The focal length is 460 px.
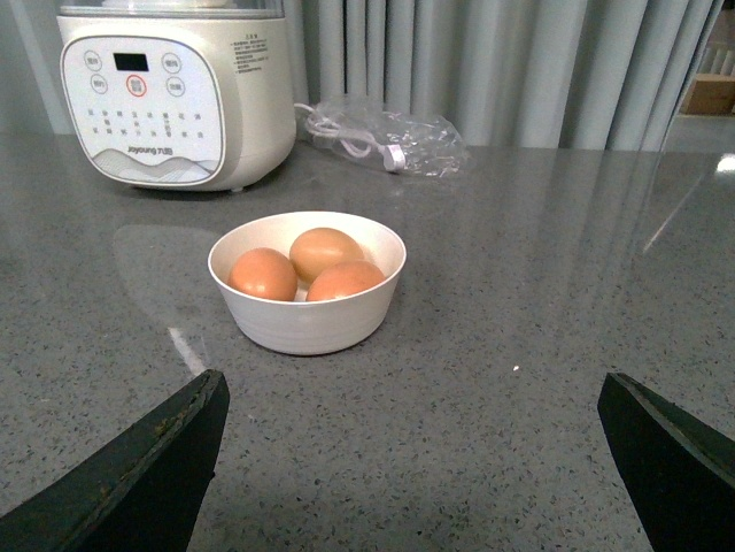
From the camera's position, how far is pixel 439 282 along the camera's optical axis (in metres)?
0.34

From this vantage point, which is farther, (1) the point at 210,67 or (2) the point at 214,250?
(1) the point at 210,67

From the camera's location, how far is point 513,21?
621 millimetres

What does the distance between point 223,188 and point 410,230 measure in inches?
8.08

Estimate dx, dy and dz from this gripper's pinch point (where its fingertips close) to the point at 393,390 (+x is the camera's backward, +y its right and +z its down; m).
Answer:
(-0.145, 0.006, 0.036)

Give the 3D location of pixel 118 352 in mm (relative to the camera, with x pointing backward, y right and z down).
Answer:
(-268, -147, 42)

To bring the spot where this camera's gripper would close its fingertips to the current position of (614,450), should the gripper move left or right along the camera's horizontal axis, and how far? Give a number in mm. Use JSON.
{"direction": "right", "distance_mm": 44}

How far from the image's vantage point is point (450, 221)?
1.454 feet

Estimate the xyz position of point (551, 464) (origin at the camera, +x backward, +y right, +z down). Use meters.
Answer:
(-0.206, 0.083, 0.083)

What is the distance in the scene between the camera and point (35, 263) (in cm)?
35.9

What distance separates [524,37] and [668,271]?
43.7 centimetres

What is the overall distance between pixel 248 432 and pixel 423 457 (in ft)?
0.28

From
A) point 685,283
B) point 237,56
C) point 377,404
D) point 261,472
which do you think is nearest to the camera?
point 261,472

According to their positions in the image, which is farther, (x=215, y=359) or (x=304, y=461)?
(x=215, y=359)

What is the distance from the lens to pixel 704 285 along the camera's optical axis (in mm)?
344

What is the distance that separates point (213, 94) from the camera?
0.40 m

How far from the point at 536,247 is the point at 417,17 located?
39.4 cm

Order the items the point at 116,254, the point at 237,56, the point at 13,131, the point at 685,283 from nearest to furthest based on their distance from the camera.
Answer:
the point at 685,283, the point at 116,254, the point at 237,56, the point at 13,131

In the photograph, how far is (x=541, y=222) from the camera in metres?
0.44

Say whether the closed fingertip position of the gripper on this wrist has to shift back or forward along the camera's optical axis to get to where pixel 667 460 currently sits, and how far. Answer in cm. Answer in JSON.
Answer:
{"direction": "back", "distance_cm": 2.1}

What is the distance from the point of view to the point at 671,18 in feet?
1.91

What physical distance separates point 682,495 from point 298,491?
15.3 cm

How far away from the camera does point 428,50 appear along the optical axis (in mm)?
623

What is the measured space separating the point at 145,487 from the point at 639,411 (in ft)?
0.29

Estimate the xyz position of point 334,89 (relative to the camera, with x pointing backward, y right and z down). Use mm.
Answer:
(-662, -49, -280)

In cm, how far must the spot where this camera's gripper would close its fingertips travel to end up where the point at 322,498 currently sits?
11.7

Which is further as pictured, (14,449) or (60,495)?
(14,449)
